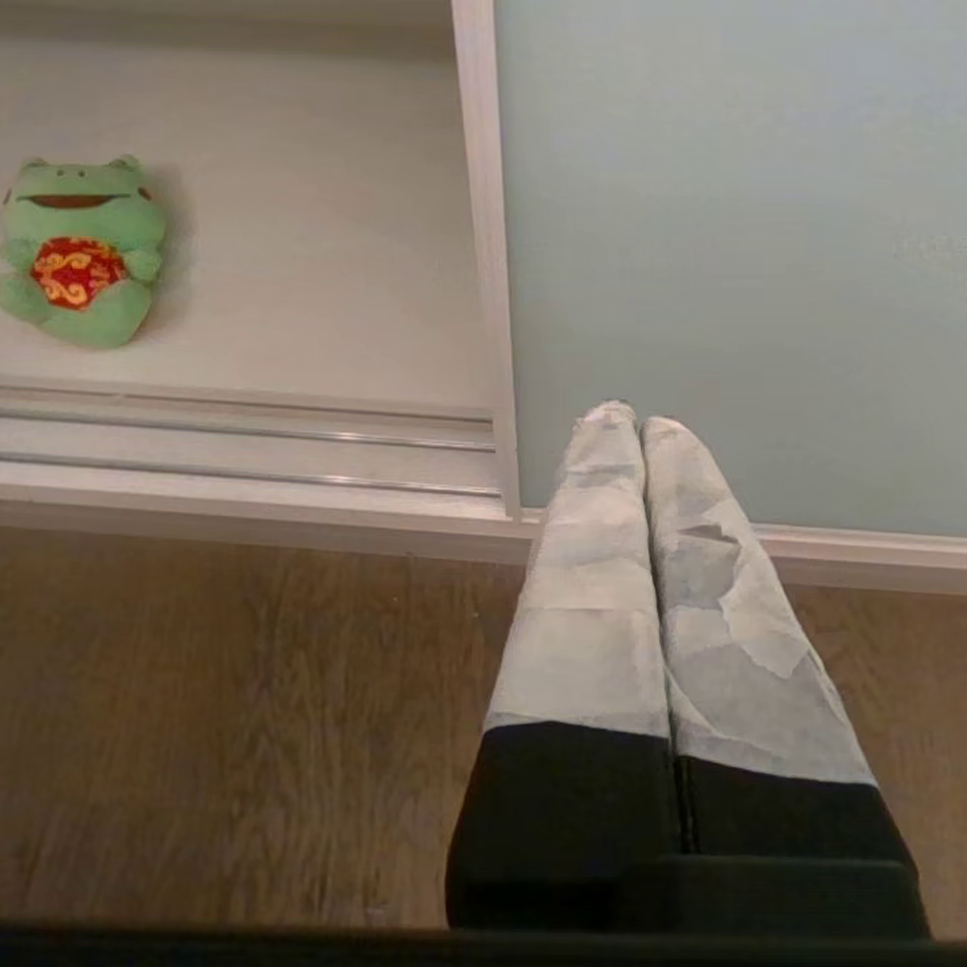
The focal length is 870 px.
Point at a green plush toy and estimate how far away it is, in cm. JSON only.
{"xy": [86, 226], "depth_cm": 70.8}
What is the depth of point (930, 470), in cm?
58.2
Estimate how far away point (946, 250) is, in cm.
40.2
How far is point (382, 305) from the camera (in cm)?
76.4
